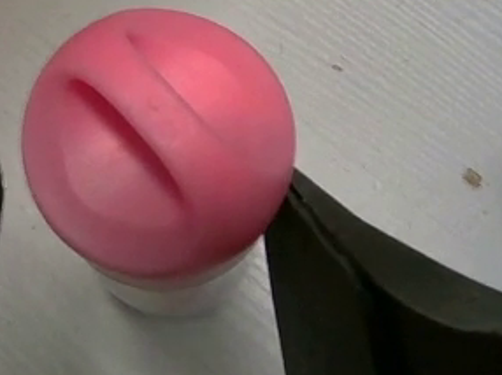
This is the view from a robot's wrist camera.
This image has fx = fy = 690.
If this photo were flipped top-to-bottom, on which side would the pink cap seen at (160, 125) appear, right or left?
left
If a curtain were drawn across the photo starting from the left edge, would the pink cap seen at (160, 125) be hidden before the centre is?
yes
